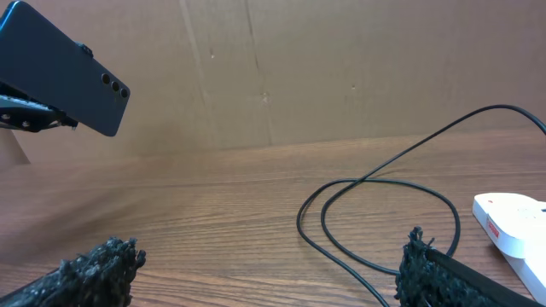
Measured against the claw, the white adapter at <508, 213> lies right.
To line the gripper up with the phone at <52, 72>, it needs to move two hundred twenty-six millimetres left.
In the gripper frame, the vertical correction needed to align with the phone at <52, 72> is twenty-eight millimetres up.
The phone at <52, 72> is at a depth of two hundred eighty-two millimetres.
